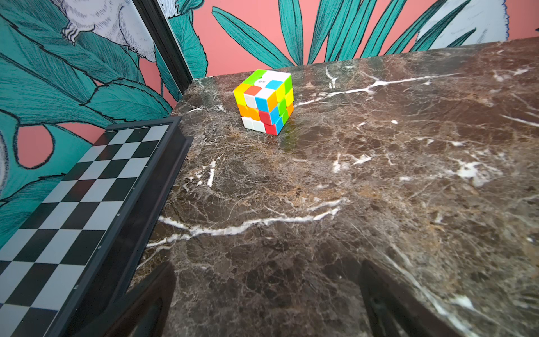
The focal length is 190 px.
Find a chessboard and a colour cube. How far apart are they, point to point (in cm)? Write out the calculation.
Chessboard: at (53, 255), depth ≈ 16.2 cm
Colour cube: at (264, 94), depth ≈ 22.4 cm
Difference across the image ≈ 23.6 cm
Depth difference = 22.4 - 16.2 = 6.2 cm
Total distance = sqrt(difference across the image^2 + depth difference^2) = sqrt(23.6^2 + 6.2^2) = 24.4 cm
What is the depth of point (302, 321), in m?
0.13
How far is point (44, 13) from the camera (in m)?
0.22
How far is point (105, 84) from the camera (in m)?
0.29
